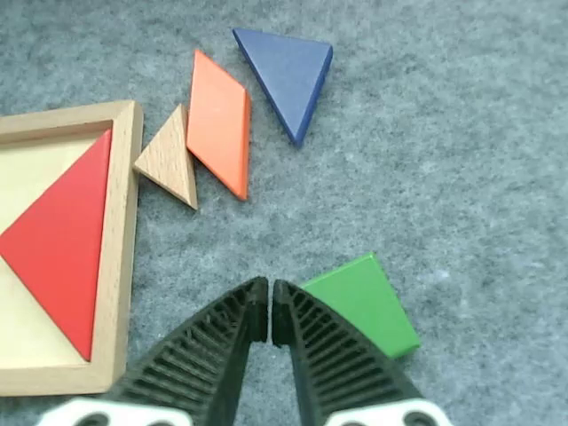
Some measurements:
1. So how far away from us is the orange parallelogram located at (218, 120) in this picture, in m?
0.168 m
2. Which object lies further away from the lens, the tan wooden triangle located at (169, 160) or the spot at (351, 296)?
the tan wooden triangle located at (169, 160)
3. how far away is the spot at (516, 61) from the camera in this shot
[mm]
166 mm
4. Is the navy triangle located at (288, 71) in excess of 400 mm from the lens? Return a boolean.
false
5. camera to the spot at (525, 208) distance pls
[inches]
5.8 in
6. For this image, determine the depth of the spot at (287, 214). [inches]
6.3 in
